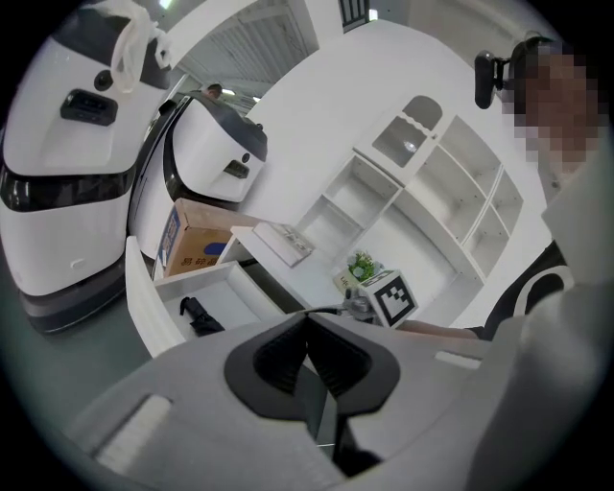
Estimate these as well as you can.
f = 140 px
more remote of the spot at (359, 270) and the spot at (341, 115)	The spot at (341, 115).
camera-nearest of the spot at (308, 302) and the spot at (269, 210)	The spot at (308, 302).
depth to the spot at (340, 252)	0.892 m.
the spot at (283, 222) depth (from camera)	0.997 m.
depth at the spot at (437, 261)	0.737 m.
